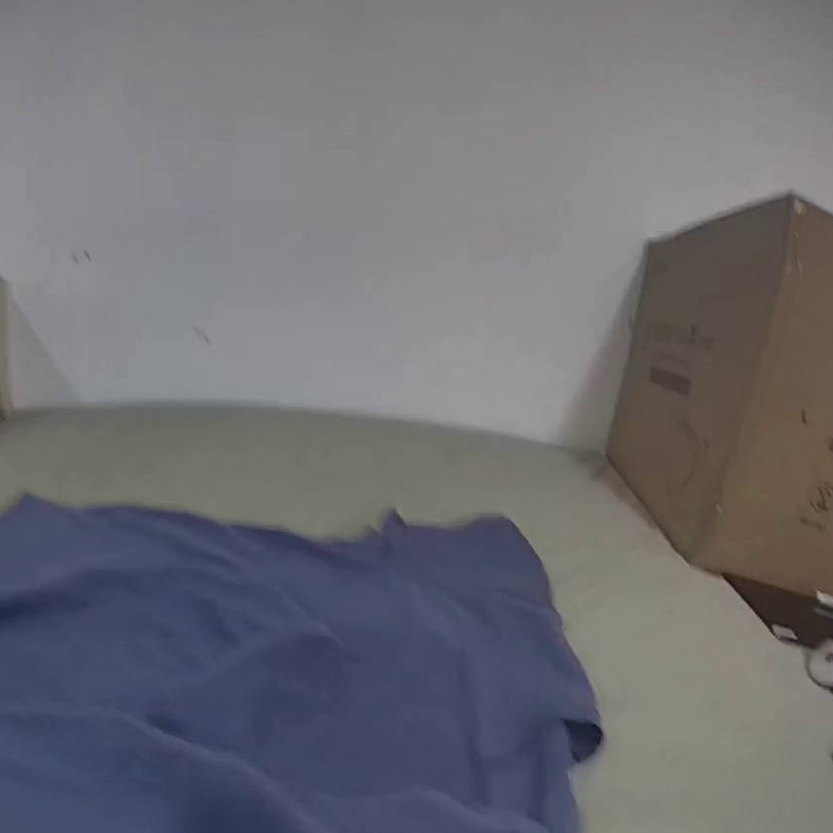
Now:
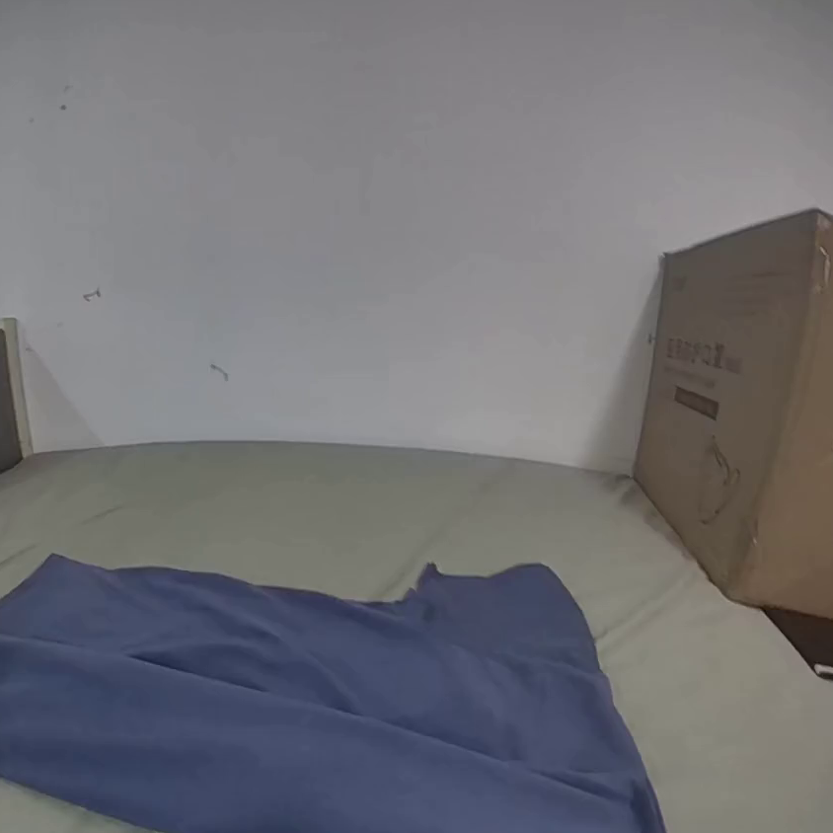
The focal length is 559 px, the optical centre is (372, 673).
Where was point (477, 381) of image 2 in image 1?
[455, 354]
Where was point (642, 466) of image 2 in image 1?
[614, 444]
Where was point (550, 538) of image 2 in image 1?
[515, 498]
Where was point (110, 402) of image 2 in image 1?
[92, 361]
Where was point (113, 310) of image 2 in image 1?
[101, 270]
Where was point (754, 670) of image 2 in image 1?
[711, 627]
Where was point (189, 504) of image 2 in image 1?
[163, 455]
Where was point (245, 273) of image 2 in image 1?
[233, 239]
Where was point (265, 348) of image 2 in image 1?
[249, 313]
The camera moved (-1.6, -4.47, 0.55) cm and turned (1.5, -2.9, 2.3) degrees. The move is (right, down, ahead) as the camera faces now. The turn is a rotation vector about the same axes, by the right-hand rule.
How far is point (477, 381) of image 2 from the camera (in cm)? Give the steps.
In image 1: (455, 354)
Lens distortion: too large to triangulate
Depth: about 106.7 cm
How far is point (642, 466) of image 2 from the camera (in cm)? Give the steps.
In image 1: (614, 444)
Lens distortion: too large to triangulate
Depth: about 103.5 cm
